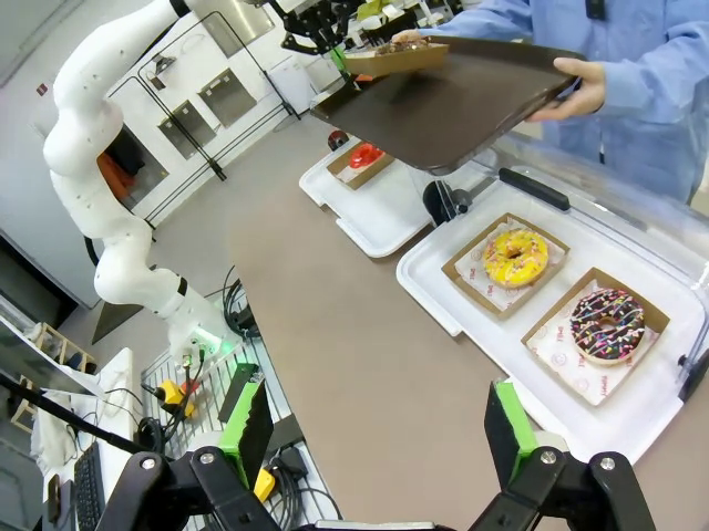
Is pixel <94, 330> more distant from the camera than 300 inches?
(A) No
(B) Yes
(A) No
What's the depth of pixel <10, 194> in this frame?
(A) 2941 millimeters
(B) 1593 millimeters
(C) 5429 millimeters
(A) 2941 millimeters
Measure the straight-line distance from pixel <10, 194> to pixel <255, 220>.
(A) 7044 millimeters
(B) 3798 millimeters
(B) 3798 millimeters
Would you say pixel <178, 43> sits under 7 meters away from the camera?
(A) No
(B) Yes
(B) Yes
